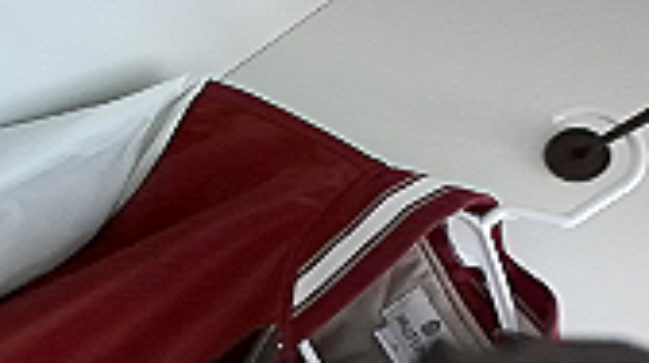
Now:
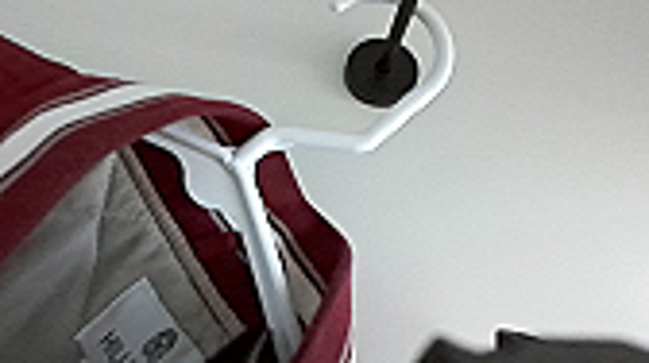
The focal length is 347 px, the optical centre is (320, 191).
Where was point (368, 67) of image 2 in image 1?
[566, 151]
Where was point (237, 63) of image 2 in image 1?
[463, 148]
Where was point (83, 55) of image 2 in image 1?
[357, 142]
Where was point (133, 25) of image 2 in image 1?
[388, 118]
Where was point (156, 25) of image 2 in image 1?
[404, 118]
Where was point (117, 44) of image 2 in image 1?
[379, 133]
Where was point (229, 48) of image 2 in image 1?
[457, 136]
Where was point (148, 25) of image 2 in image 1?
[398, 118]
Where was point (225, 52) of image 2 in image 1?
[454, 139]
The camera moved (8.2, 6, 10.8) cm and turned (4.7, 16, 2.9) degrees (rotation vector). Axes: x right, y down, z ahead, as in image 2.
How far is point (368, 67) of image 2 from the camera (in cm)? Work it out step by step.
In image 1: (566, 151)
Lens distortion: small
Corrected for the turn = (566, 151) rotated by (-4.7, -16, -2.9) degrees = (439, 175)
Disparity in y = 175 - 67 = 108 px
Pixels from centre = 175 - 191 = -16 px
Depth = (focal length * move down - pixels from centre * move ahead) / disparity = (347 * 6 - (-16) * 10.8) / 108 = (2082 - (-172.8)) / 108 = 2254.8 / 108 = 20.9 cm
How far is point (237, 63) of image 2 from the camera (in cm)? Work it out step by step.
In image 1: (463, 148)
Lens distortion: small
Corrected for the turn = (463, 148) rotated by (-4.7, -16, -2.9) degrees = (357, 175)
Disparity in x = 357 - 237 = 120 px
Pixels from centre = 357 - 320 = 37 px
Depth = (focal length * move right - pixels from centre * move ahead) / disparity = (347 * 8.2 - 37 * 10.8) / 120 = (2845.4 - 399.6) / 120 = 2445.8 / 120 = 20.4 cm
